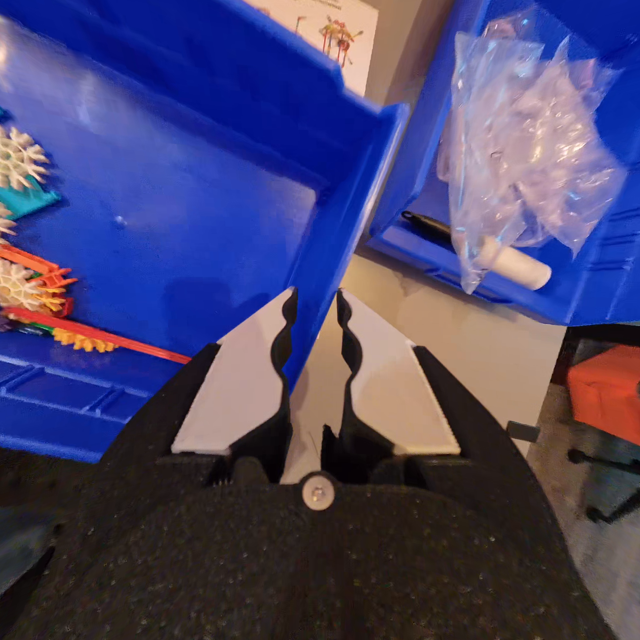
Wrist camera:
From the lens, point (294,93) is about fourteen centimetres away.
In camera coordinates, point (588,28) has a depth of twenty-six centimetres.
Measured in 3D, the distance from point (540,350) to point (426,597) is thirty-six centimetres.
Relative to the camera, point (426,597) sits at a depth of four centimetres.
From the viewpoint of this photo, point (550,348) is thirty-one centimetres away.
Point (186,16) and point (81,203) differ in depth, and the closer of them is point (186,16).
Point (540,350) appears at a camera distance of thirty-one centimetres.
